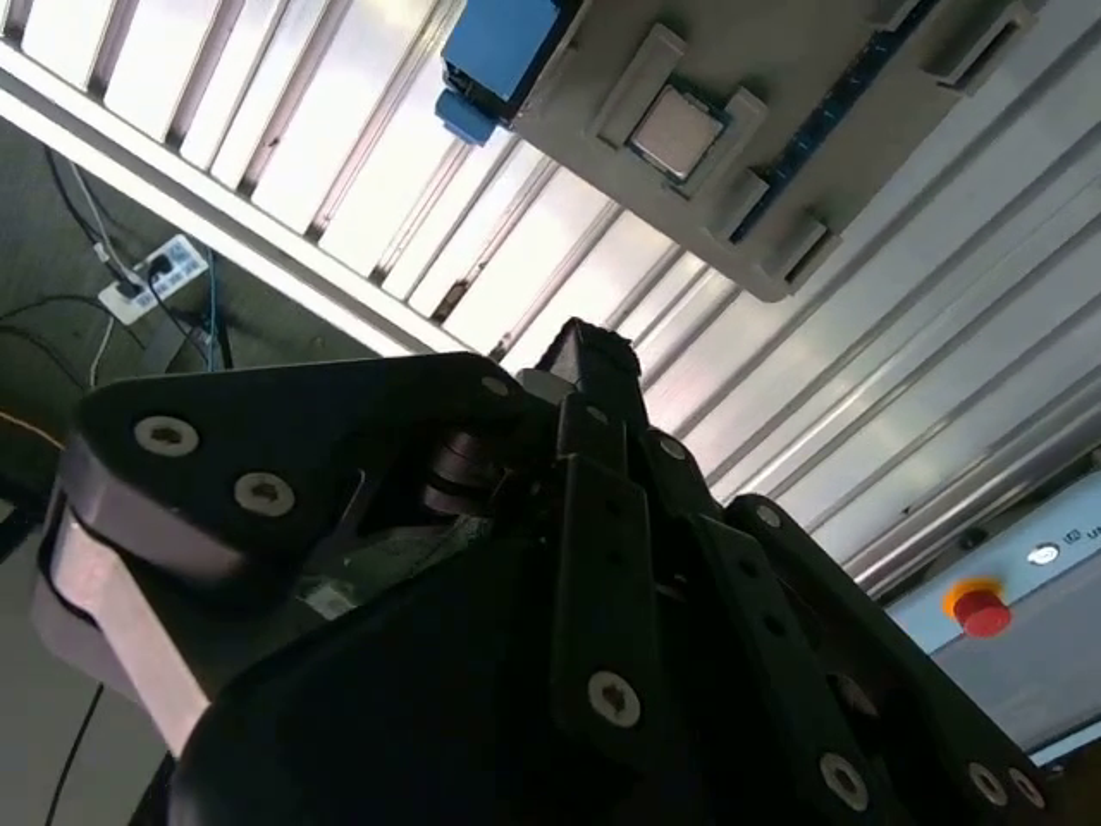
Input: Which is nearer to bumping into the bottom border of the picture: the power strip or the red button located at (981, 611)?
Output: The red button.
Input: If x-coordinates increased from the right edge toward the left edge, would the red button located at (981, 611) have a lower x-coordinate than the power strip?
Output: Yes.
Input: Which of the red button located at (981, 611) or the power strip does not have the other one to its left, from the camera's view?
Output: The power strip.
Input: Does a band rising from the image's bottom edge touch the red button located at (981, 611) before it touches the power strip?
Output: Yes.
Input: For the red button located at (981, 611) and the power strip to be equally far from the camera by moving only the red button located at (981, 611), should the red button located at (981, 611) go away from the camera or toward the camera?
Output: Away from the camera.
